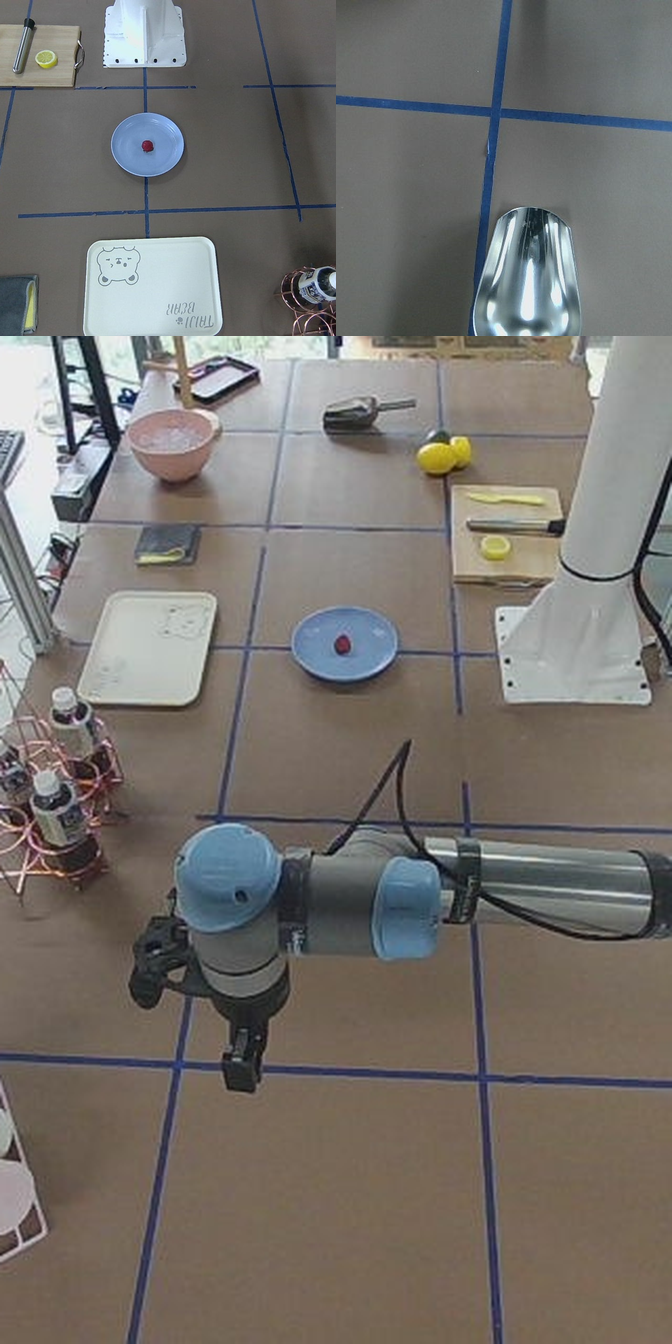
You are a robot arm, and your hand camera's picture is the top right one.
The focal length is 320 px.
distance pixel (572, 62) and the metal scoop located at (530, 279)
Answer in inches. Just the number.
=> 8.8
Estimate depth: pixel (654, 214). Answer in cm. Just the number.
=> 33.1
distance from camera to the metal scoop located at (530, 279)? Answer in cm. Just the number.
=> 31.8
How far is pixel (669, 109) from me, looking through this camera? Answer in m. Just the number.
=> 0.331
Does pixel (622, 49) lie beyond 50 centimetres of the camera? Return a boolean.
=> false
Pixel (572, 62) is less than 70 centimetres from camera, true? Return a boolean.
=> true
